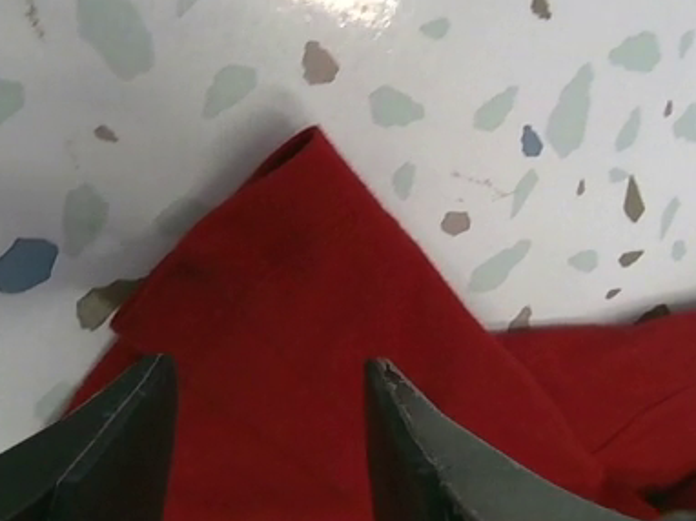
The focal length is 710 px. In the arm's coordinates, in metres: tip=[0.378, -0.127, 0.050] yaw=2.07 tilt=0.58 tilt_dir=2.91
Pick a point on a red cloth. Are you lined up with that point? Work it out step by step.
Red cloth: pixel (297, 283)
Where the gripper would land: (220, 301)
Gap right in the image ≈ 0.019 m
Gap up in the image ≈ 0.002 m
Image right, in the arm's axes = (cos(yaw), sin(yaw)) = (cos(2.07), sin(2.07)) = (-0.479, 0.878)
Image up, in the arm's axes = (-sin(yaw), cos(yaw)) = (-0.878, -0.479)
Move = gap right × image right + gap up × image up = 0.019 × (-0.479, 0.878) + 0.002 × (-0.878, -0.479) = (-0.011, 0.016) m
Target = tip + move = (0.378, -0.127) + (-0.011, 0.016) = (0.367, -0.111) m
Distance to move = √((-0.011)² + 0.016²) = 0.019 m
Lined up (within 0.02 m)? 0.019 < 0.02, so yes
